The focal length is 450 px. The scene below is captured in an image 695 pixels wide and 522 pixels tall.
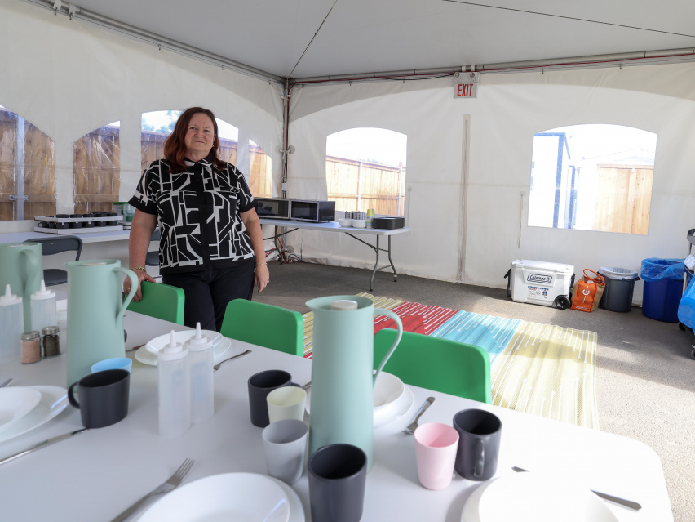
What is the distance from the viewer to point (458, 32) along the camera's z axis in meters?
4.06

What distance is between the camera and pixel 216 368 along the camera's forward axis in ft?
3.86

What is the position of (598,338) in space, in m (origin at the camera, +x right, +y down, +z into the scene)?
(1.98, 0.61, 3.48)

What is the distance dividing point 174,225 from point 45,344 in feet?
2.49

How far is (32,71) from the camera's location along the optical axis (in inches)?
145

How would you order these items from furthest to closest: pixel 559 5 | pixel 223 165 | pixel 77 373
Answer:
pixel 559 5, pixel 223 165, pixel 77 373

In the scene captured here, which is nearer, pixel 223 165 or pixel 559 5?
pixel 223 165

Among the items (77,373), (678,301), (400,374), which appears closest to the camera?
(77,373)

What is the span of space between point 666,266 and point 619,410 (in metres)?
2.48

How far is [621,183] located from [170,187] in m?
4.60

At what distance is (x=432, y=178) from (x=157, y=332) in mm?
4548

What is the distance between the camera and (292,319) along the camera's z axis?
1.54 meters

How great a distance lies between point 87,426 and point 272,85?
596 centimetres

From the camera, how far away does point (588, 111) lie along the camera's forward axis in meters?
4.58

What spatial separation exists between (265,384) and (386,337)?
0.46 metres

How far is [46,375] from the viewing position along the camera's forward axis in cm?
113

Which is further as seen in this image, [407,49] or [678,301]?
[407,49]

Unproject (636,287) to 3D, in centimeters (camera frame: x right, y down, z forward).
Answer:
(297, 26, 451)

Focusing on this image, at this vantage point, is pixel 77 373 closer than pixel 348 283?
Yes

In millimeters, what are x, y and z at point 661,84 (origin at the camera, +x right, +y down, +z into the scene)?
(3072, -1727, 4250)

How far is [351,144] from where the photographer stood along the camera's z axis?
6.13 meters

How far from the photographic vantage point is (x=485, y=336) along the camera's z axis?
3518mm

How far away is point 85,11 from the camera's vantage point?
13.0 ft
